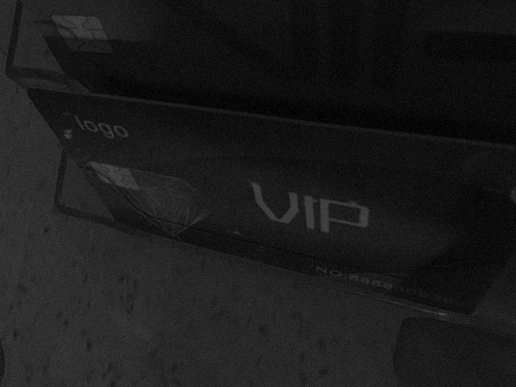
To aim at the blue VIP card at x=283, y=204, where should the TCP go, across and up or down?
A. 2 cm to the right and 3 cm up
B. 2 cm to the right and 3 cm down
A.

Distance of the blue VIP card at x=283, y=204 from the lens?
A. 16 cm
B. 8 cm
B.

